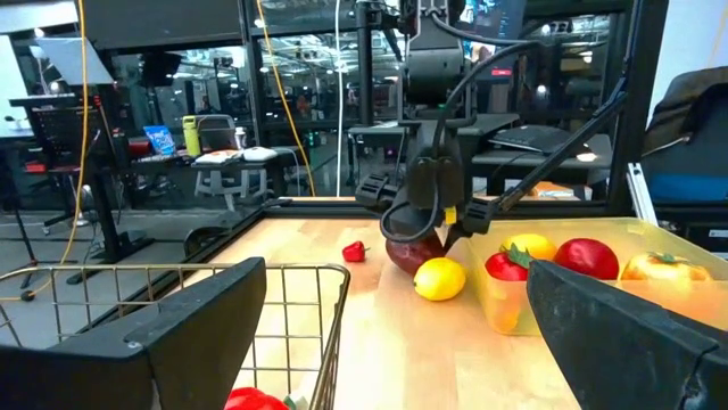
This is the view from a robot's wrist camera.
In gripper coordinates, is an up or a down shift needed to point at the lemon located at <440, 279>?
down
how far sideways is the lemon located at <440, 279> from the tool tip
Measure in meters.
0.078 meters right
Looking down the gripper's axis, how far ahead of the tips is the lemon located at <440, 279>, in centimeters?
29.4 centimeters
